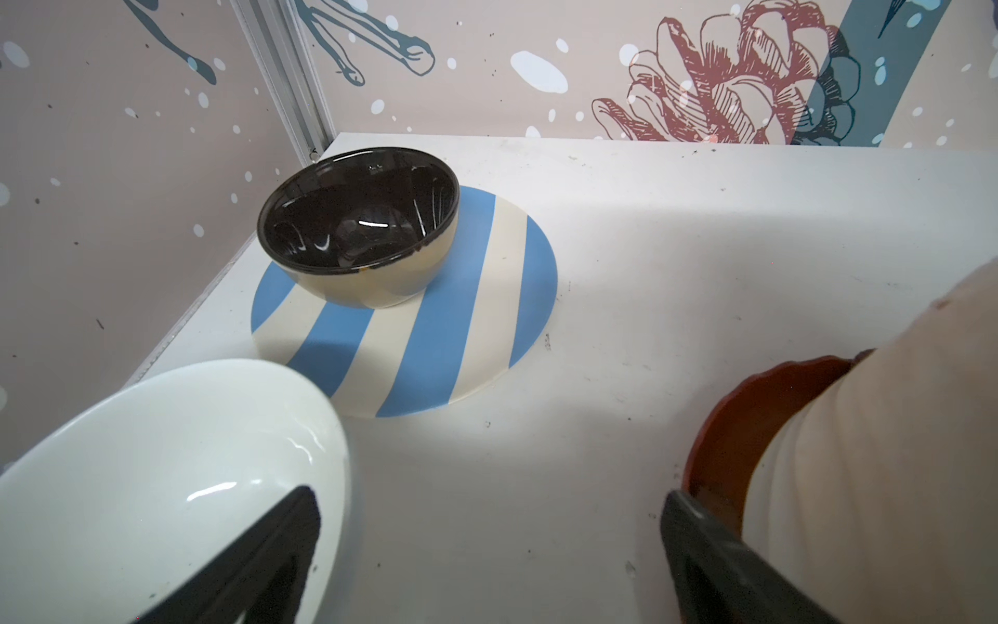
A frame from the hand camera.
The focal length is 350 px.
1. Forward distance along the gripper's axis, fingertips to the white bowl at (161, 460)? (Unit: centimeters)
~2.9 cm
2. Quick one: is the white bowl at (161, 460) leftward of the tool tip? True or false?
true
